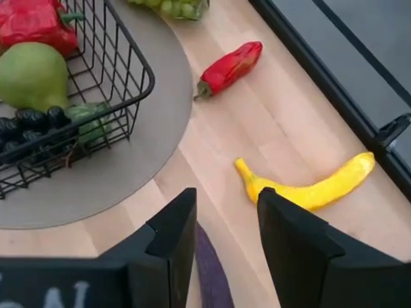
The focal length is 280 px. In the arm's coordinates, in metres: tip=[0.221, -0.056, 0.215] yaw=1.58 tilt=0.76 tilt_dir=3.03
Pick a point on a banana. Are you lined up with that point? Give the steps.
Banana: pixel (309, 188)
Going straight down, the gripper lands at: (187, 245)
Error right in the image ≈ 0.150 m
Error up in the image ≈ 0.068 m
Image right, in the arm's axes = (cos(yaw), sin(yaw)) = (cos(1.58), sin(1.58)) = (-0.009, 1.000)
Image up, in the arm's axes = (-sin(yaw), cos(yaw)) = (-1.000, -0.009)
Move = error right × image right + error up × image up = 0.150 × (-0.009, 1.000) + 0.068 × (-1.000, -0.009) = (-0.069, 0.149) m
New position = tip + move = (0.221, -0.056) + (-0.069, 0.149) = (0.152, 0.093) m
Distance to move = √((-0.069)² + 0.149²) = 0.164 m
Lined up (within 0.02 m)? 0.164 ≥ 0.02, so no
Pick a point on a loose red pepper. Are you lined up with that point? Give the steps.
Loose red pepper: pixel (226, 69)
Going straight down, the gripper lands at: (187, 245)
Error right in the image ≈ 0.048 m
Error up in the image ≈ 0.234 m
Image right, in the arm's axes = (cos(yaw), sin(yaw)) = (cos(1.58), sin(1.58)) = (-0.009, 1.000)
Image up, in the arm's axes = (-sin(yaw), cos(yaw)) = (-1.000, -0.009)
Move = error right × image right + error up × image up = 0.048 × (-0.009, 1.000) + 0.234 × (-1.000, -0.009) = (-0.234, 0.046) m
New position = tip + move = (0.221, -0.056) + (-0.234, 0.046) = (-0.013, -0.010) m
Distance to move = √((-0.234)² + 0.046²) = 0.238 m
Lined up (within 0.02 m)? 0.238 ≥ 0.02, so no
